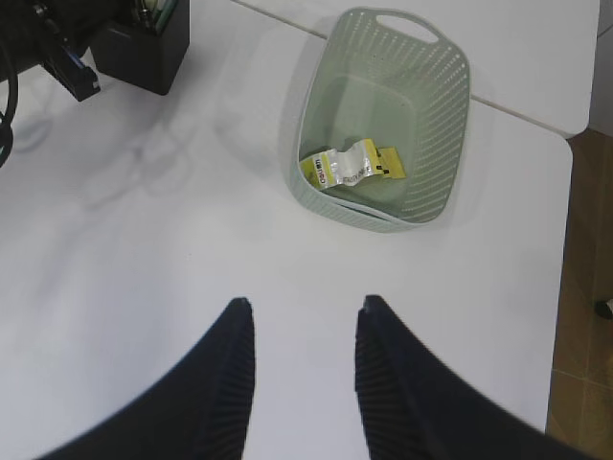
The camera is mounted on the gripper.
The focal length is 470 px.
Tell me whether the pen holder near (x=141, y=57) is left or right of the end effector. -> left
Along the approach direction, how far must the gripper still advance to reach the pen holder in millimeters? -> 360
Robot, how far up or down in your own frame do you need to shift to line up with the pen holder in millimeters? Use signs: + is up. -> 22
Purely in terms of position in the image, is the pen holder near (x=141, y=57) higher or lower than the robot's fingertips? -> higher
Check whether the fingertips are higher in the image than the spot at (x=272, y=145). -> no
